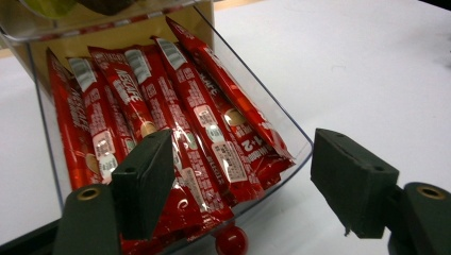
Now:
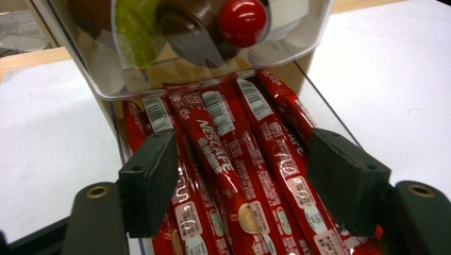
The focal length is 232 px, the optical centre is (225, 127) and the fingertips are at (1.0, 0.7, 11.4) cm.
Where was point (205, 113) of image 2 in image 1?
[126, 66]
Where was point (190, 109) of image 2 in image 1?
[110, 63]
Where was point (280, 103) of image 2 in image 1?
[193, 53]
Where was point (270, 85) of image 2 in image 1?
[185, 40]
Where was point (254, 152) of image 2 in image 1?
[167, 91]
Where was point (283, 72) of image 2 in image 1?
[192, 24]
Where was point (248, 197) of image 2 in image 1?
[160, 126]
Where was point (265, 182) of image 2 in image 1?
[175, 112]
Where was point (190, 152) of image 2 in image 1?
[111, 97]
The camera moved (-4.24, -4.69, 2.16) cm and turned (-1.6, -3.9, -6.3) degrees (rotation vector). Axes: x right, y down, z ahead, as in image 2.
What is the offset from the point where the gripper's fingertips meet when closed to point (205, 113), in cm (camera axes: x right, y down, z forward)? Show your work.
Same point in image 1: (126, 66)
Lens distortion: small
Corrected for the turn = (126, 66) rotated by (1.6, 3.9, 6.3) degrees = (151, 51)
Parallax in y = 51 - 113 = -62 px
Pixels from centre = 51 - 127 = -76 px
Depth = (focal length * move down - pixels from centre * move ahead) / parallax = (232 * (-4.69) - (-76) * 2.16) / (-62) = (-1088.08 - (-164.16)) / (-62) = -923.92 / (-62) = 14.9 cm
Right of the camera = (x - centre x) * depth / focal length = (205 - 225) * 14.9 / 232 = -1.3 cm
Down from the camera = (y - centre y) * depth / focal length = (113 - 127) * 14.9 / 232 = -0.9 cm
From the fingertips = (right, down, depth) - fingertips = (-1.3, -0.9, 14.9) - (1.0, 0.7, 11.4) = (-2.3, -1.6, 3.5) cm
Between the fingers? no
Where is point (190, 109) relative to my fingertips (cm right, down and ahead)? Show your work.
Same point in image 1: (110, 63)
Lens distortion: small
Corrected for the turn = (110, 63) rotated by (1.6, 3.9, 6.3) degrees = (136, 47)
Parallax in y = 47 - 109 = -62 px
Pixels from centre = 47 - 127 = -80 px
Depth = (focal length * move down - pixels from centre * move ahead) / parallax = (232 * (-4.69) - (-80) * 2.16) / (-62) = (-1088.08 - (-172.8)) / (-62) = -915.28 / (-62) = 14.8 cm
Right of the camera = (x - centre x) * depth / focal length = (190 - 225) * 14.8 / 232 = -2.2 cm
Down from the camera = (y - centre y) * depth / focal length = (109 - 127) * 14.8 / 232 = -1.1 cm
From the fingertips = (right, down, depth) - fingertips = (-2.2, -1.1, 14.8) - (1.0, 0.7, 11.4) = (-3.2, -1.8, 3.4) cm
Between the fingers? no
